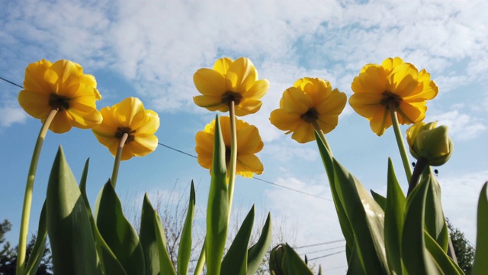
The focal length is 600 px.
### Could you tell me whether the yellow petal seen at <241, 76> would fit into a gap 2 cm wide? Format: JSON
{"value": false}

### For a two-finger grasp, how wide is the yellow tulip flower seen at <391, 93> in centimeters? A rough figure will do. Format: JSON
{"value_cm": 8}

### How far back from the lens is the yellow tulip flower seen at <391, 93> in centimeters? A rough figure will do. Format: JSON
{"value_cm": 71}

